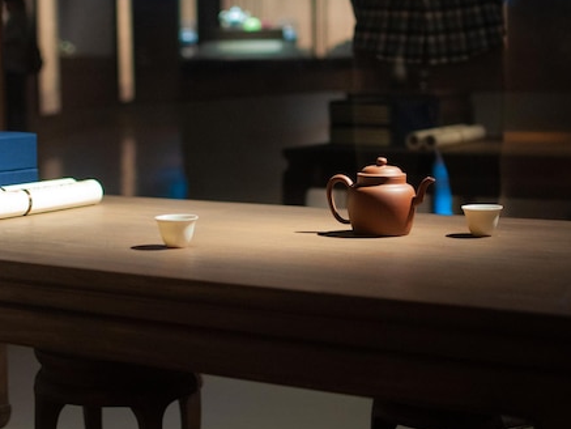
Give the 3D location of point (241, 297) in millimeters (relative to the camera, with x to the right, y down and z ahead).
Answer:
(-59, 110, 1591)

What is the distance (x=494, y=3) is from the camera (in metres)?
3.54

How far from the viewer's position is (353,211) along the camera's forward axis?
2.05 meters

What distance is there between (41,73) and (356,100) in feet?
3.99

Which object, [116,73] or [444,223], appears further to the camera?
[116,73]

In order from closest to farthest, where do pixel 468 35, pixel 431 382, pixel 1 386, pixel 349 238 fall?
pixel 431 382 → pixel 349 238 → pixel 1 386 → pixel 468 35

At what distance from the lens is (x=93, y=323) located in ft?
5.68

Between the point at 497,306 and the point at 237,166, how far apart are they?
9.02ft

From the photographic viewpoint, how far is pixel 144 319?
5.53ft

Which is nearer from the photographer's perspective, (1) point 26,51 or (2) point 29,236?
(2) point 29,236

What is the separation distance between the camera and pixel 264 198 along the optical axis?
13.4ft

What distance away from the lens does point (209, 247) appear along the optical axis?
6.30 ft

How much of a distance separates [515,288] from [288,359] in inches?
12.1

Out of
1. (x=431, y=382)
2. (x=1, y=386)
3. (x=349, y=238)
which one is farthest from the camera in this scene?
(x=1, y=386)

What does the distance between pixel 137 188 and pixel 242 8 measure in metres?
0.93

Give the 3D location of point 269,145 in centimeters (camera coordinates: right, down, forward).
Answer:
(-5, -23, 401)

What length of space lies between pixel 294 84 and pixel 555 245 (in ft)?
6.70

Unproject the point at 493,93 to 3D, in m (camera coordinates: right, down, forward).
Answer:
(0.61, -0.35, 3.55)

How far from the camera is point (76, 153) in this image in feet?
14.4

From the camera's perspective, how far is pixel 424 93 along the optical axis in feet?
12.3

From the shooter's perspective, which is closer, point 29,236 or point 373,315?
point 373,315

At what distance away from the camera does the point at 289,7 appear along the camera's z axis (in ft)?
12.5

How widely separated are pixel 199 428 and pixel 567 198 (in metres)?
1.27
